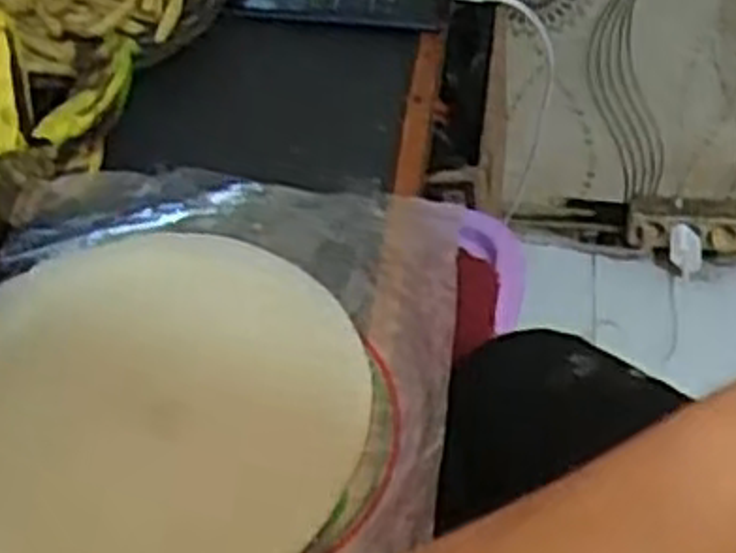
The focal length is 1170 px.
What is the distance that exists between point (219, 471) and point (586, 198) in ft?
3.092

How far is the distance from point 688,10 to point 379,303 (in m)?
0.741

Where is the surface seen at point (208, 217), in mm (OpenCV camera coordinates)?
(-88, -33, 665)

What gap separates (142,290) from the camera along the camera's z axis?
2.059ft

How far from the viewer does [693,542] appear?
385mm

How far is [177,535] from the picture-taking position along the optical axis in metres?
0.551

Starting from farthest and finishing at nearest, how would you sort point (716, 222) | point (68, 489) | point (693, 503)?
point (716, 222) > point (68, 489) > point (693, 503)

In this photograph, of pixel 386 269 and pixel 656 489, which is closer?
pixel 656 489

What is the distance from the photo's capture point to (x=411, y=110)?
2.425ft

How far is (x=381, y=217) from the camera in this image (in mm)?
651

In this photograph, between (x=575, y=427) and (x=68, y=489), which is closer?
(x=68, y=489)

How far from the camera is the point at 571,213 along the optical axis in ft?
4.718

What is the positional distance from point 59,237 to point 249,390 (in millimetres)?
137

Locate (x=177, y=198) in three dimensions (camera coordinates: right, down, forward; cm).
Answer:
(-10.5, -4.3, 66.7)

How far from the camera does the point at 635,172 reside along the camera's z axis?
54.83 inches

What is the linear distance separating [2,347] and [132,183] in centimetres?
10.9

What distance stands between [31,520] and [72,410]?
2.46 inches

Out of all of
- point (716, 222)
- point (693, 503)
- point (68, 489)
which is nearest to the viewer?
point (693, 503)

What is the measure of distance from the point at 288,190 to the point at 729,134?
81.0 cm

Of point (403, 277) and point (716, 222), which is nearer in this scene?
point (403, 277)

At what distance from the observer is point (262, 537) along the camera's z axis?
0.551 metres

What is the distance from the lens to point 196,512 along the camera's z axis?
0.558 m

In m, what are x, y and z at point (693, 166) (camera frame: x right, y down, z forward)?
(0.389, -0.132, 1.376)
